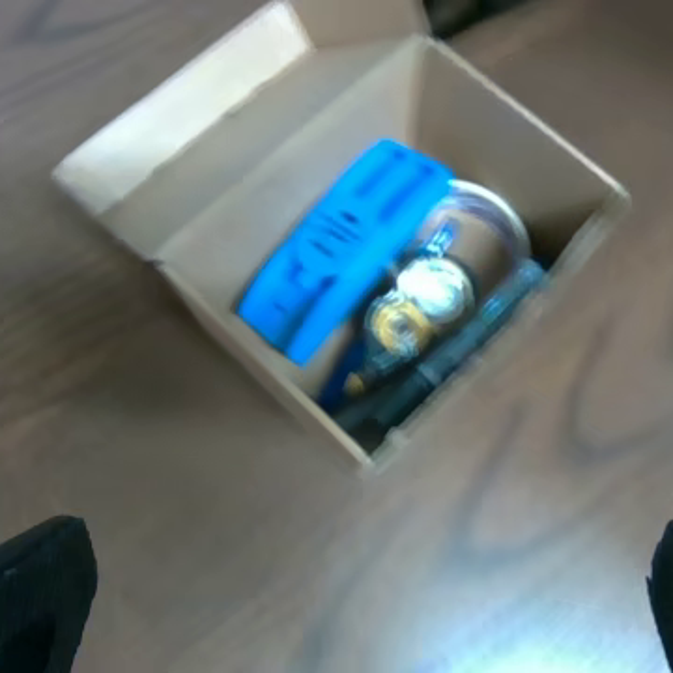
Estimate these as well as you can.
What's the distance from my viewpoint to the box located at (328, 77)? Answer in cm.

37.1 centimeters.

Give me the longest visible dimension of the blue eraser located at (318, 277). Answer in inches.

5.7 inches, roughly.

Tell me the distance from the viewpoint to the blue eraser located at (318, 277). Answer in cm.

Maybe 35.4 centimeters.

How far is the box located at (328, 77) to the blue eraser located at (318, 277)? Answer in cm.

About 12.5 centimeters, straight-line.

